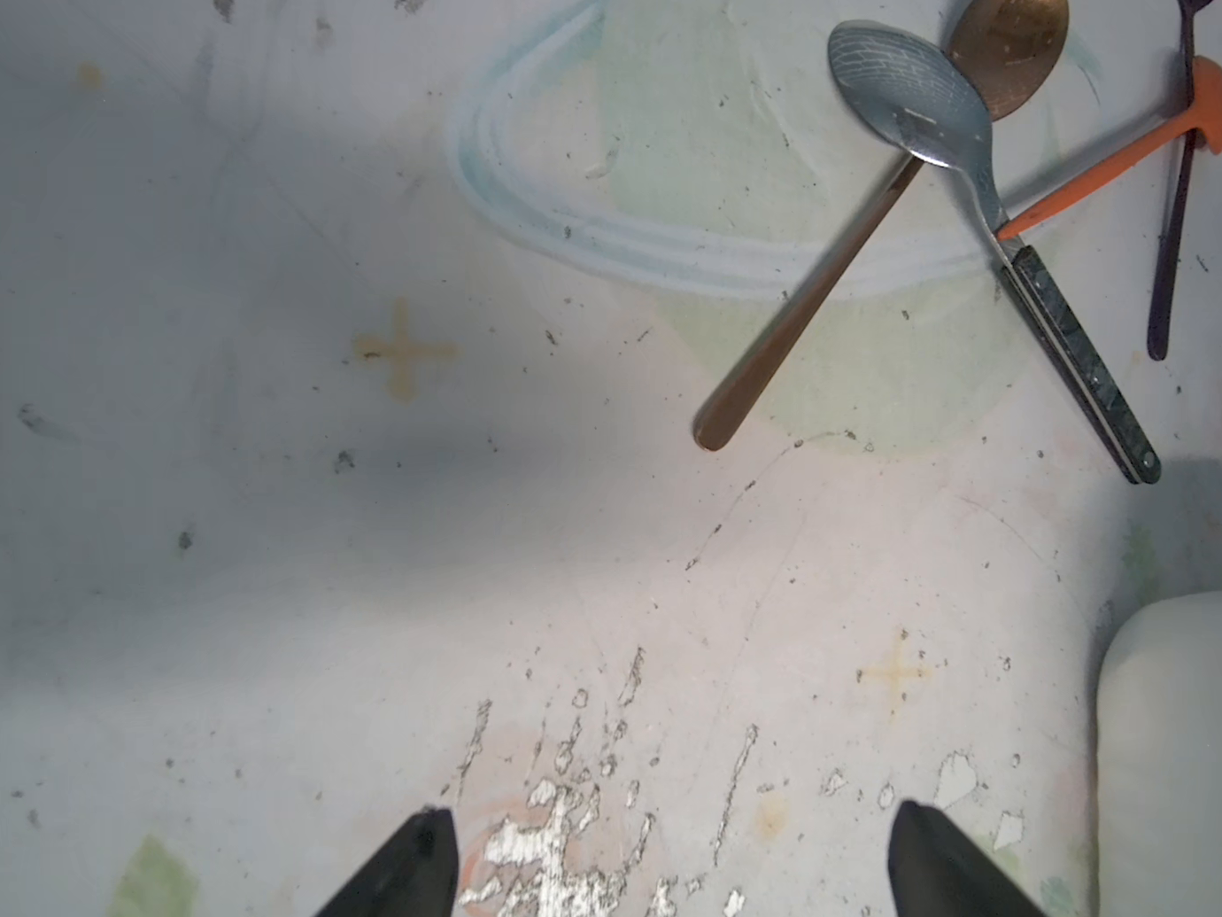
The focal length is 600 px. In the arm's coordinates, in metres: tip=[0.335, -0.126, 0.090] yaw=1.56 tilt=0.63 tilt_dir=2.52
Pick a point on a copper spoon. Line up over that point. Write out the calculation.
Copper spoon: pixel (1010, 33)
Where the gripper would land: (570, 665)
Offset right in the image: about 0.152 m
Offset up in the image: about 0.199 m
Image right, in the arm's axes = (cos(yaw), sin(yaw)) = (cos(1.56), sin(1.56)) = (0.011, 1.000)
Image up, in the arm's axes = (-sin(yaw), cos(yaw)) = (-1.000, 0.011)
Move = offset right * image right + offset up * image up = 0.152 * (0.011, 1.000) + 0.199 * (-1.000, 0.011) = (-0.197, 0.154) m
Target = tip + move = (0.335, -0.126) + (-0.197, 0.154) = (0.138, 0.028) m
Distance to move = sqrt((-0.197)^2 + 0.154^2) = 0.250 m
Lined up already (within 0.02 m)? 0.250 >= 0.02, so no
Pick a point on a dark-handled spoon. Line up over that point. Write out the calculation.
Dark-handled spoon: pixel (908, 90)
Where the gripper would land: (570, 665)
Offset right in the image: about 0.111 m
Offset up in the image: about 0.173 m
Image right, in the arm's axes = (cos(yaw), sin(yaw)) = (cos(1.56), sin(1.56)) = (0.011, 1.000)
Image up, in the arm's axes = (-sin(yaw), cos(yaw)) = (-1.000, 0.011)
Move = offset right * image right + offset up * image up = 0.111 * (0.011, 1.000) + 0.173 * (-1.000, 0.011) = (-0.172, 0.113) m
Target = tip + move = (0.335, -0.126) + (-0.172, 0.113) = (0.163, -0.013) m
Distance to move = sqrt((-0.172)^2 + 0.113^2) = 0.206 m
Lined up already (within 0.02 m)? 0.206 >= 0.02, so no
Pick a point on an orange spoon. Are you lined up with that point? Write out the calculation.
Orange spoon: pixel (1119, 163)
Where the gripper would land: (570, 665)
Offset right in the image: about 0.214 m
Offset up in the image: about 0.168 m
Image right, in the arm's axes = (cos(yaw), sin(yaw)) = (cos(1.56), sin(1.56)) = (0.011, 1.000)
Image up, in the arm's axes = (-sin(yaw), cos(yaw)) = (-1.000, 0.011)
Move = offset right * image right + offset up * image up = 0.214 * (0.011, 1.000) + 0.168 * (-1.000, 0.011) = (-0.166, 0.216) m
Target = tip + move = (0.335, -0.126) + (-0.166, 0.216) = (0.169, 0.090) m
Distance to move = sqrt((-0.166)^2 + 0.216^2) = 0.272 m
Lined up (within 0.02 m)? 0.272 >= 0.02, so no
